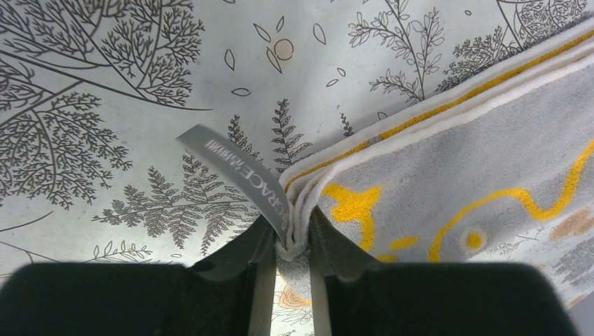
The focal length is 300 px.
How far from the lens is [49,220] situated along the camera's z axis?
11.4 centimetres

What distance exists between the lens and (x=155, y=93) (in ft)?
0.330

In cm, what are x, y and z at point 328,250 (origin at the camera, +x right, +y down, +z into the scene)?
(0.9, 2.3, 8.7)

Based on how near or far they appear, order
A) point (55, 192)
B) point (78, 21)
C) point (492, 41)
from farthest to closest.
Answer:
point (492, 41) → point (55, 192) → point (78, 21)

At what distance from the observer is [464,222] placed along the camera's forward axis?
0.700 feet

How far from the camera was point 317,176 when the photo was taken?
139 mm

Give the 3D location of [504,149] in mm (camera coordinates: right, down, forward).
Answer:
(122, -13, 177)

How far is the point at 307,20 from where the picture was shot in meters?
0.104

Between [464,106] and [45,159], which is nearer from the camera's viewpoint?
[45,159]

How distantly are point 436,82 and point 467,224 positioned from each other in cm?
12.6

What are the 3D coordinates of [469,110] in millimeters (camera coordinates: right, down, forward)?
(85, -30, 149)

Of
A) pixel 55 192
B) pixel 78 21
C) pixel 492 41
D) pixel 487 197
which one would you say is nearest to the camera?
pixel 78 21

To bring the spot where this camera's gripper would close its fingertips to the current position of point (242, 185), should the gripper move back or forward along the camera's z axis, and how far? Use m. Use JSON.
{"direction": "back", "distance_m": 0.038}

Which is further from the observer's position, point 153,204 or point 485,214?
point 485,214

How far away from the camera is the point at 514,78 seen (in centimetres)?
14.8

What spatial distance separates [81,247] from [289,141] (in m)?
0.099

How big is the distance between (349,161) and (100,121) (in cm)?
10.0

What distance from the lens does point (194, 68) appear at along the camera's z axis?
10.0cm

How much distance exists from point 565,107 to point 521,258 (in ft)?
0.690

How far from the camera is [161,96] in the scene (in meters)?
0.102

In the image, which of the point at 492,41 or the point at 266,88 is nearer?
the point at 266,88

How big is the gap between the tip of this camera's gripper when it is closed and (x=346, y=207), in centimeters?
3.0

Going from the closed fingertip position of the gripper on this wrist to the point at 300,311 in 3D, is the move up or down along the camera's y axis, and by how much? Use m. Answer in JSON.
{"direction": "down", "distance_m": 0.083}

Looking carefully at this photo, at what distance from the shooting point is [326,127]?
133 mm

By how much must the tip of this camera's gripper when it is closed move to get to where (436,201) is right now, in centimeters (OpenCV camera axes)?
(8.7, 0.0, 3.5)

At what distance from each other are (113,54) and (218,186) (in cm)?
6.2

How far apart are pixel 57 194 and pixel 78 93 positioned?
0.041m
